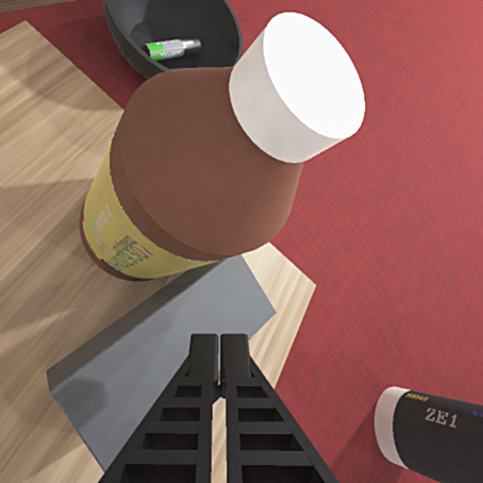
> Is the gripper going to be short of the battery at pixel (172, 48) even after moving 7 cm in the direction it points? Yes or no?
Yes.
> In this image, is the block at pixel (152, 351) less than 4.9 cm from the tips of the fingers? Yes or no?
Yes.
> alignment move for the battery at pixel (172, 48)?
3.2 cm to the left; 11.3 cm up.
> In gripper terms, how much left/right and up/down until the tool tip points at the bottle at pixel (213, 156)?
0.2 cm to the left; 7.3 cm up.
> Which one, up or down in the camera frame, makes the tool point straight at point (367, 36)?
Up.
